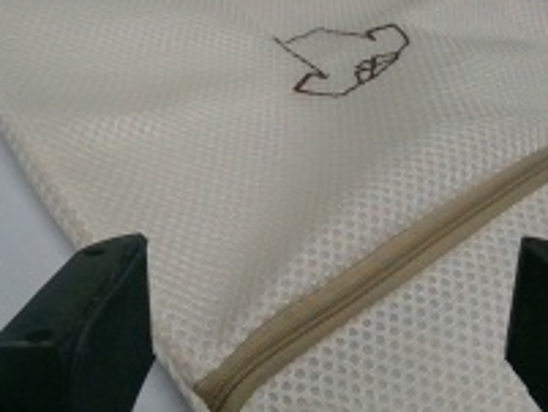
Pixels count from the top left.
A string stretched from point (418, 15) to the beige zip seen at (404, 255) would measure 19.8 centimeters.
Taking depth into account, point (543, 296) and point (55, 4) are 28.1 centimeters apart.
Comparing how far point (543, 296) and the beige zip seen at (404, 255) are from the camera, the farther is the beige zip seen at (404, 255).
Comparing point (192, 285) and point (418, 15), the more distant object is point (418, 15).
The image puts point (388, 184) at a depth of 21.0 centimeters.
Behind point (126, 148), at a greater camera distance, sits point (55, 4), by 7.2 centimeters.
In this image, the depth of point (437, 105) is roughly 25.3 centimeters.
